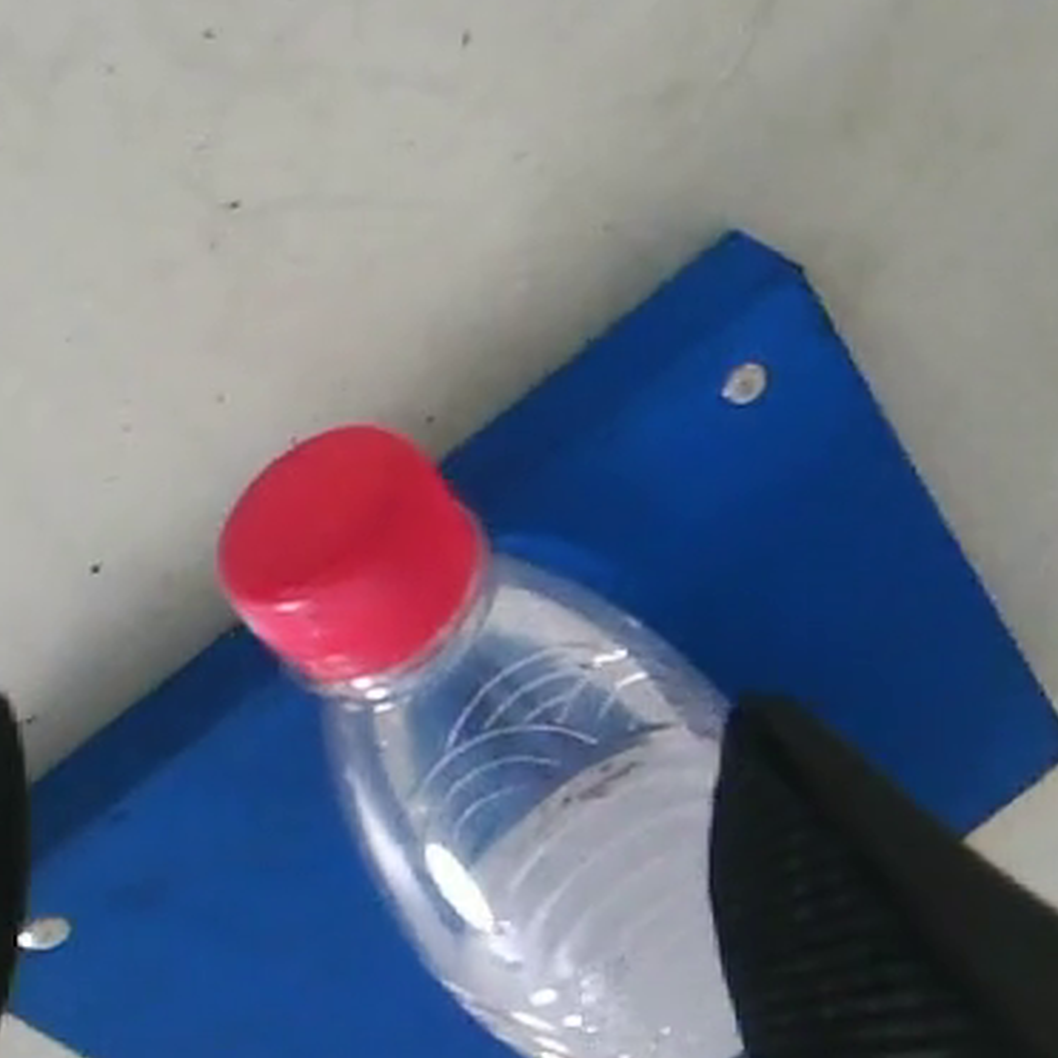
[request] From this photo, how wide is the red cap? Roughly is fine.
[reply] Roughly 32 millimeters.
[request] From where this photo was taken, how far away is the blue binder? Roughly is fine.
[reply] Estimated at 258 millimeters.
